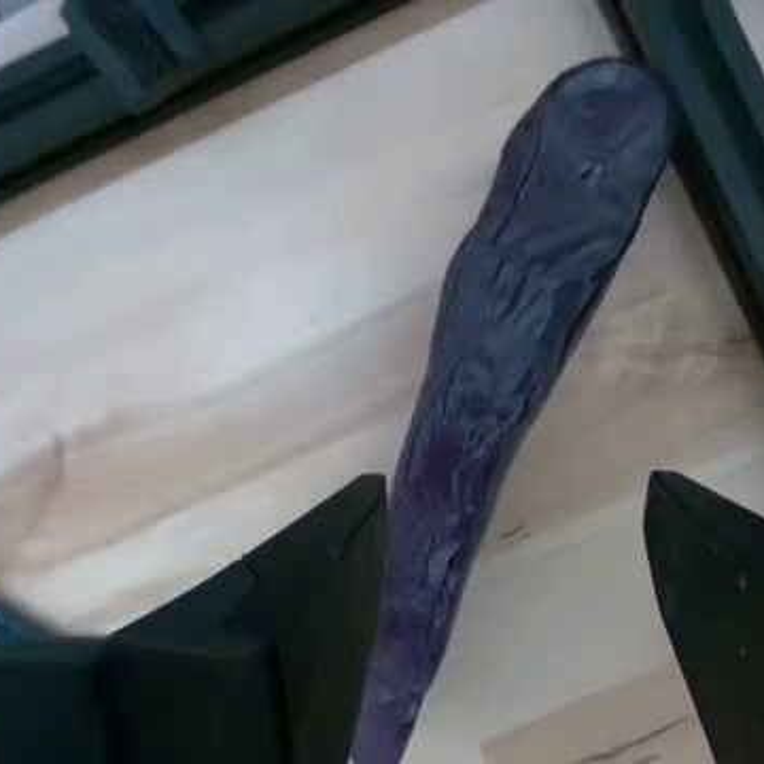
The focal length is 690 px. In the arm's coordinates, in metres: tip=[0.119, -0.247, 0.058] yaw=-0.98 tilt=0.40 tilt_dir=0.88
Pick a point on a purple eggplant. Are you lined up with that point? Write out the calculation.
Purple eggplant: at (508, 319)
Spot straight below the gripper: (529, 462)
Offset right in the image ~ -0.004 m
Offset up in the image ~ 0.033 m
Image right, in the arm's axes = (cos(yaw), sin(yaw)) = (cos(-0.98), sin(-0.98)) = (0.557, -0.830)
Image up, in the arm's axes = (-sin(yaw), cos(yaw)) = (0.830, 0.557)
Move = offset right * image right + offset up * image up = -0.004 * (0.557, -0.830) + 0.033 * (0.830, 0.557) = (0.025, 0.022) m
Goal = tip + move = (0.119, -0.247) + (0.025, 0.022) = (0.144, -0.225) m
Length of the move = sqrt(0.025**2 + 0.022**2) = 0.033 m
Lined up (within 0.02 m)? 0.033 >= 0.02, so no
